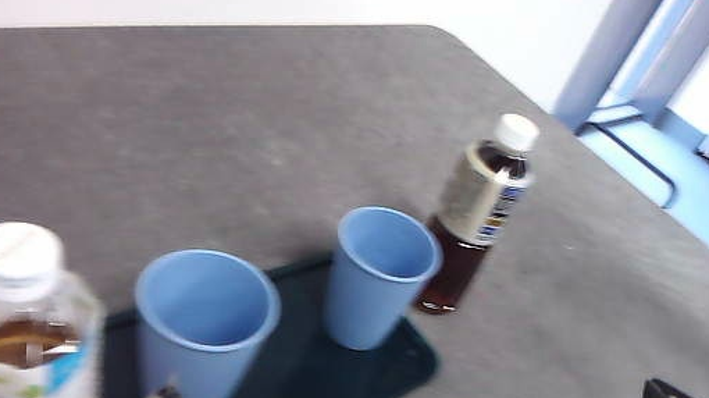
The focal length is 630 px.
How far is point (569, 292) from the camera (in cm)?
74.4
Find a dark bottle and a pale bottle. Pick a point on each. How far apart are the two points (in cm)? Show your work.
Dark bottle: pixel (477, 208), depth ≈ 54.0 cm
Pale bottle: pixel (15, 333), depth ≈ 26.9 cm
Offset in the image plane ≈ 23.4 cm
Depth offset = 54.0 - 26.9 = 27.1 cm
Straight-line distance = √(offset in the image plane² + depth offset²) = √(23.4² + 27.1²) = 35.8 cm
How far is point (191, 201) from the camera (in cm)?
62.2
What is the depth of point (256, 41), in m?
0.899
